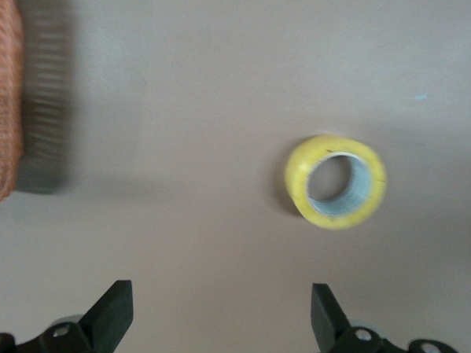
Input: How far off is the brown basket @ (x=1, y=95) from the hand's fingertips? Reply in plain English.
Output: The straight-line distance between the gripper tips and the brown basket @ (x=1, y=95) is 11.6in.
